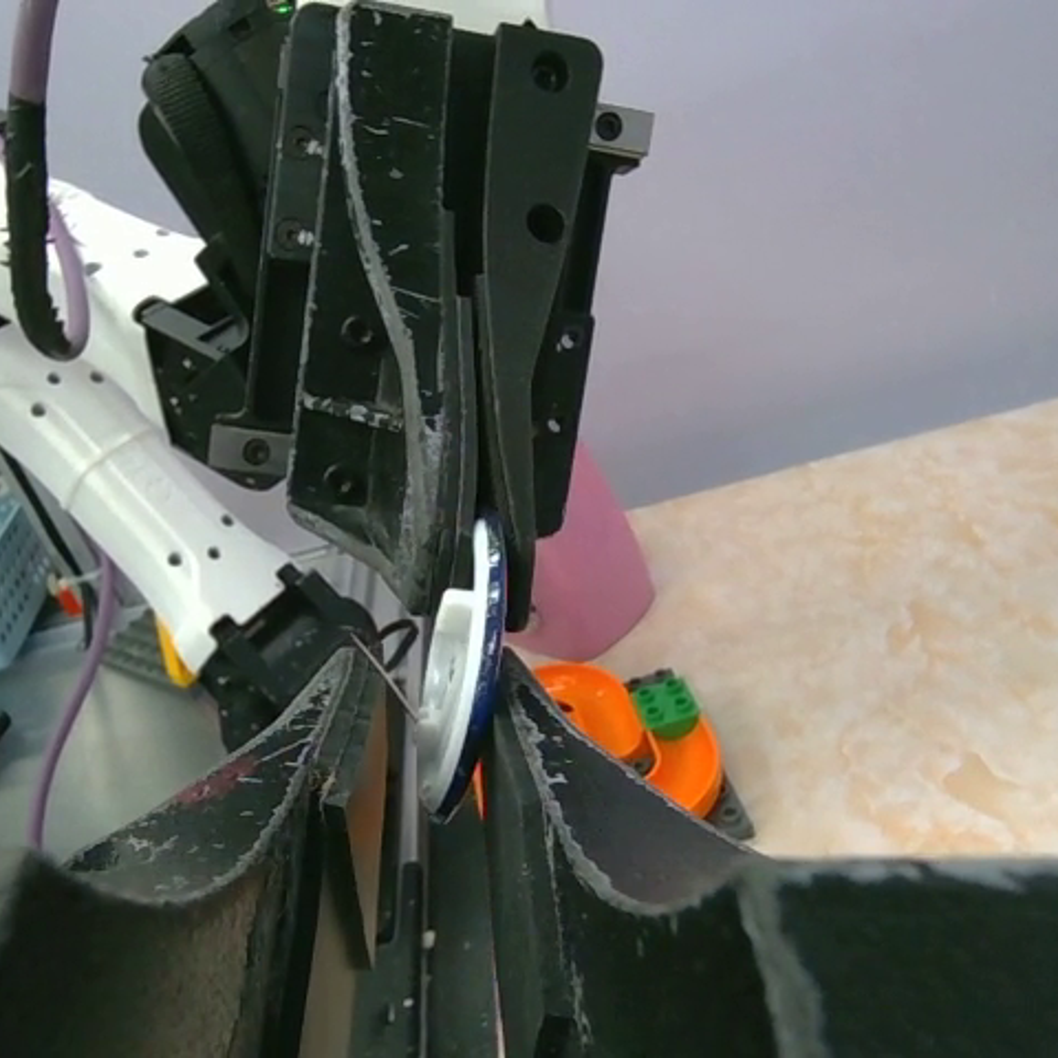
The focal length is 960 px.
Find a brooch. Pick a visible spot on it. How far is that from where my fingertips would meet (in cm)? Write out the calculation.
Where the fingertips would meet: at (427, 667), depth: about 14.9 cm
Brooch: at (461, 651), depth: about 12.3 cm
Ahead = object depth - fingertip depth = 12.3 - 14.9 = -2.6 cm
Right of the fingertips: about 0.5 cm
Down from the fingertips: about -0.6 cm
Total distance = sqrt(ahead^2 + right^2 + down^2) = sqrt((-2.6)^2 + 0.5^2 + (-0.6)^2) = 2.7 cm
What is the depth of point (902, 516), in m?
0.641
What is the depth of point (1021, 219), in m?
0.698
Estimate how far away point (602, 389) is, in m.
0.768
